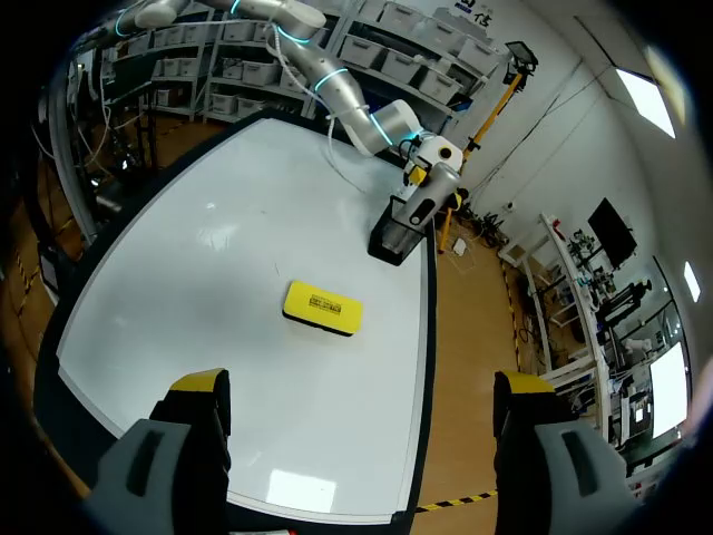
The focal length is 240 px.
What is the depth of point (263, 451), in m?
0.201
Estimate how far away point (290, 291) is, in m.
0.316
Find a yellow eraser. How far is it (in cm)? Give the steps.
Position in the image: (315, 307)
Edge pixels: (286, 297), (360, 321)
Span in pixels = √((360 − 286)² + (321 − 297)²) = 78 px
True span ≈ 11.0 cm
Distance from the camera = focal length × true span ÷ span in pixels = 240 × 11.0 ÷ 78 = 33.8 cm
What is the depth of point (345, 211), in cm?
49.1
